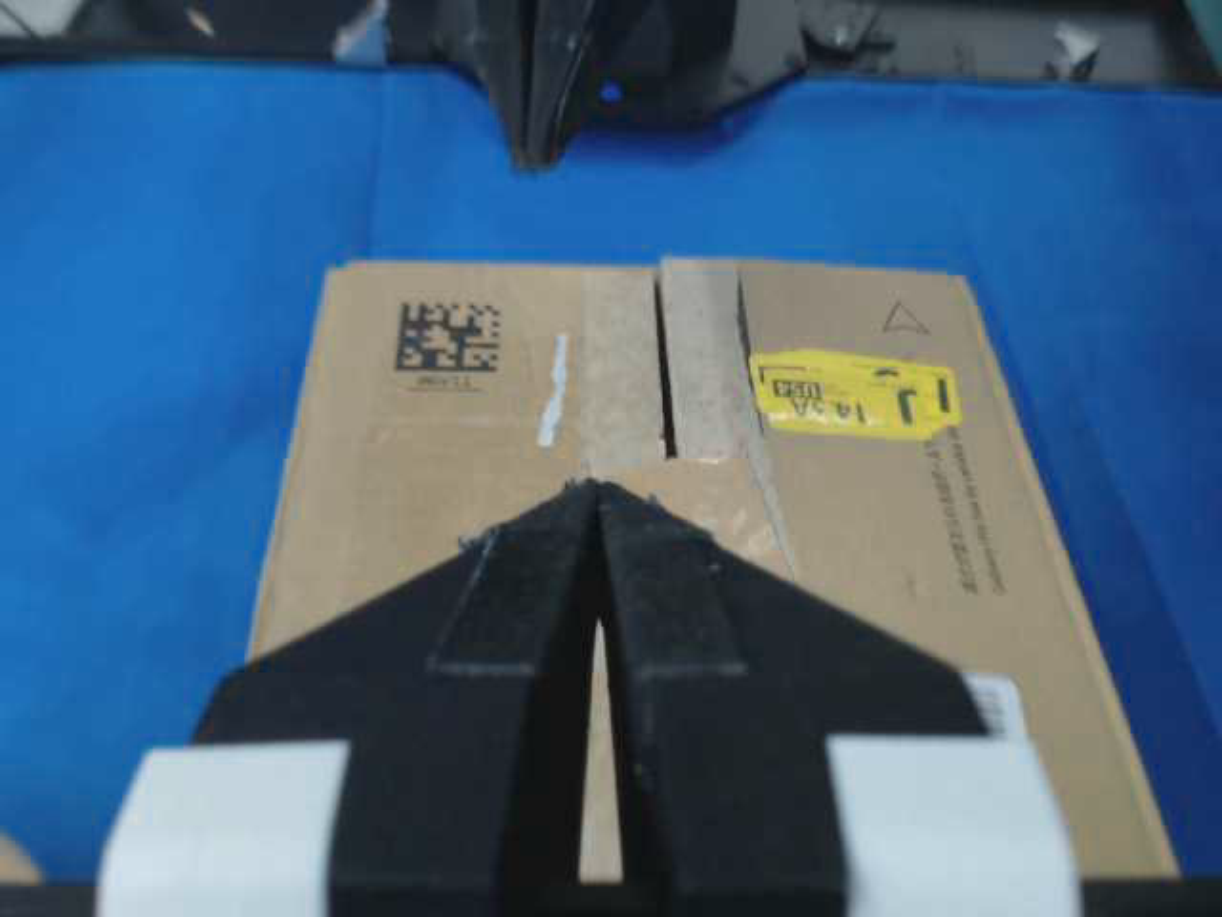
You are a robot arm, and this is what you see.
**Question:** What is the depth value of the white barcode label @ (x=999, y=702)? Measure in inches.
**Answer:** 11.7 in

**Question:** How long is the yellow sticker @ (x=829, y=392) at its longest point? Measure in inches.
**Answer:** 2.4 in

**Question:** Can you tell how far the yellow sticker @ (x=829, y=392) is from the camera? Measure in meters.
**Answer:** 0.364 m

